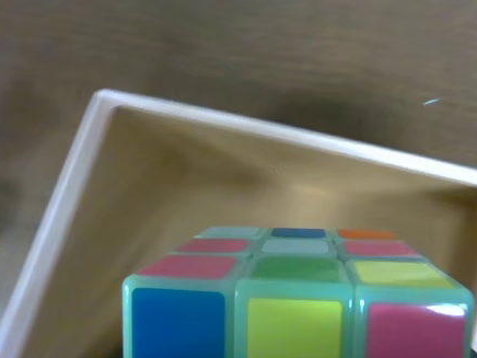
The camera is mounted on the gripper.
(1) Distance from the jaw tips to the container near column 179, row 169 along the approach axis? Reply in plain English.
Solution: Roughly 170 mm ahead of the tips.
(2) The container near column 179, row 169, left of the hand or right of it? Reply in plain English.
Solution: I'm going with left.
(3) Tell me how far the end effector's fingertips are from the colourful puzzle cube near column 179, row 291. Reply in plain English.
Solution: It's 47 mm.
